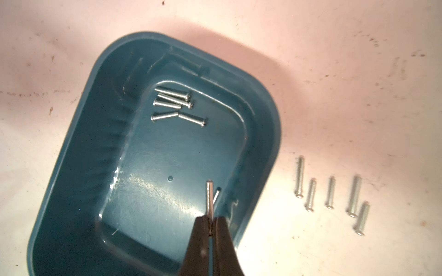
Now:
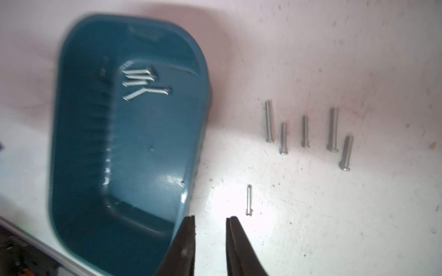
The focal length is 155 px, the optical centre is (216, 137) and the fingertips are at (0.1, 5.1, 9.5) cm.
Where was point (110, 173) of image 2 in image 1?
[111, 196]
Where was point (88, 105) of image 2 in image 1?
[109, 121]
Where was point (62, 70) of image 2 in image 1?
[94, 78]
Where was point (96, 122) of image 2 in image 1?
[111, 139]
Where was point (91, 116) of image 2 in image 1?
[107, 132]
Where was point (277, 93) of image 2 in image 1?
[311, 151]
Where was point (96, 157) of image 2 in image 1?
[99, 178]
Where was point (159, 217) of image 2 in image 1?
[165, 255]
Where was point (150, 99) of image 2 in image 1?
[181, 125]
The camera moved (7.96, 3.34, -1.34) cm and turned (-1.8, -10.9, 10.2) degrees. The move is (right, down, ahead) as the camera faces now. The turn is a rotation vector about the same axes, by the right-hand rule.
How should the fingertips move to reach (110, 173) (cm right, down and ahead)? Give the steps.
Same point in image 1: (111, 196)
Lens distortion: small
With the camera's turn undone = (111, 196) rotated by (1.8, 10.9, -10.2) degrees = (160, 199)
Parallax in x = 160 - 110 = 50 px
Pixels from centre = 160 - 216 = -56 px
Depth = (focal length * move right - pixels from centre * move ahead) / parallax = (155 * 7.96 - (-56) * (-1.34)) / 50 = (1233.8 - 75.04) / 50 = 1158.76 / 50 = 23.2 cm
Right of the camera: about -15.8 cm
Down from the camera: about 4.9 cm
From the fingertips = (right, down, depth) - fingertips = (-15.8, 4.9, 23.2) - (0.1, 5.1, 9.5) = (-15.9, -0.2, 13.7) cm
Would closing now pinch that exact spot? no
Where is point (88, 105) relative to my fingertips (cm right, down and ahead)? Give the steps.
Same point in image 1: (109, 121)
Lens distortion: small
With the camera's turn undone = (109, 121) rotated by (1.8, 10.9, -10.2) degrees = (146, 133)
Parallax in x = 146 - 88 = 58 px
Pixels from centre = 146 - 216 = -70 px
Depth = (focal length * move right - pixels from centre * move ahead) / parallax = (155 * 7.96 - (-70) * (-1.34)) / 58 = (1233.8 - 93.8) / 58 = 1140 / 58 = 19.7 cm
Right of the camera: about -16.2 cm
Down from the camera: about -3.8 cm
From the fingertips = (right, down, depth) - fingertips = (-16.2, -3.8, 19.7) - (0.1, 5.1, 9.5) = (-16.3, -8.9, 10.2) cm
Would closing now pinch that exact spot? no
